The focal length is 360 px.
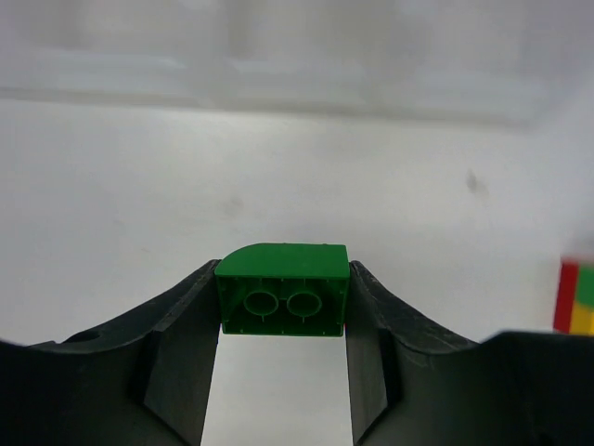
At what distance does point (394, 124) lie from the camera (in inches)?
11.23

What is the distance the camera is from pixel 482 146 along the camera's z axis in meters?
0.289

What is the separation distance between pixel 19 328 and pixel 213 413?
0.180 meters

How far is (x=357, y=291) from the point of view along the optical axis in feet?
0.363

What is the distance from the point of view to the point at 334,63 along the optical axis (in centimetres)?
27.8

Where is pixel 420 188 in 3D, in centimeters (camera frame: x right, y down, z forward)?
(10.3, -3.3, 29.3)

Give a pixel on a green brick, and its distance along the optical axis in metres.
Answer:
(282, 290), 0.131 metres

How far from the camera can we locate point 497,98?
284 millimetres

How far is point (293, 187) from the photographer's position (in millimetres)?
291

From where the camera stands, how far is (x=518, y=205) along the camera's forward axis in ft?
0.973

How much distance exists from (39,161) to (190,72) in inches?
5.50

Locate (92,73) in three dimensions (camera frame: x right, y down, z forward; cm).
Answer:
(-15.5, -11.9, 27.6)

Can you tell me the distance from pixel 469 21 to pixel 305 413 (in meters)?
0.347

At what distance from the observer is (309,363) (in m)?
0.312

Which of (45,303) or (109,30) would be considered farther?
(45,303)

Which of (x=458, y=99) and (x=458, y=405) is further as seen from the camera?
(x=458, y=99)

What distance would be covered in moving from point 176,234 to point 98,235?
0.064 m

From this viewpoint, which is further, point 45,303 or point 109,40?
point 45,303
